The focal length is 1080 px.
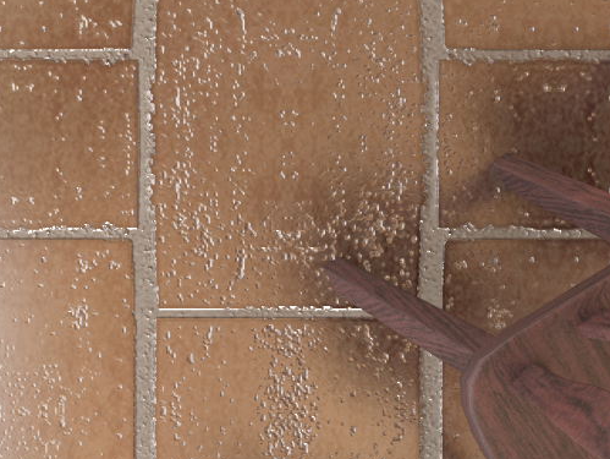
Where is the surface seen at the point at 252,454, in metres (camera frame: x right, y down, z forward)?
(-0.08, 0.35, 1.68)

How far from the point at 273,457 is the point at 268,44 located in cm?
63

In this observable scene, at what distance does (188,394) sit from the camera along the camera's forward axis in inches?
65.6

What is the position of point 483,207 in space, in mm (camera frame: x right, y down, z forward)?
(272, -35, 1704)

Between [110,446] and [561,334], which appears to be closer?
[561,334]

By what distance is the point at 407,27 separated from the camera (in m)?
1.68

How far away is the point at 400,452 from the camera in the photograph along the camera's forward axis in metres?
1.70

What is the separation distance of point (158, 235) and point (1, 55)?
366mm

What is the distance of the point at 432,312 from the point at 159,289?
0.54m

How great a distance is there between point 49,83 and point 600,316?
105 centimetres

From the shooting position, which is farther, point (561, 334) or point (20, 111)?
point (20, 111)

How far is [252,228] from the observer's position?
1.67 metres

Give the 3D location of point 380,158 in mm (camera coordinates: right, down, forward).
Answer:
(115, -109, 1684)

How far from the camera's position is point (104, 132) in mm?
1638

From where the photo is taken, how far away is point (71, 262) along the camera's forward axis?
164cm

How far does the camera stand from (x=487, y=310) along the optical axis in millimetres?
1709

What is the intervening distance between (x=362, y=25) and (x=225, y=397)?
2.00 ft

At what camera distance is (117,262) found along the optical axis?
1647mm

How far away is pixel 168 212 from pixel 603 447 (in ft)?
4.04

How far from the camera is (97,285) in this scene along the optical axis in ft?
5.40
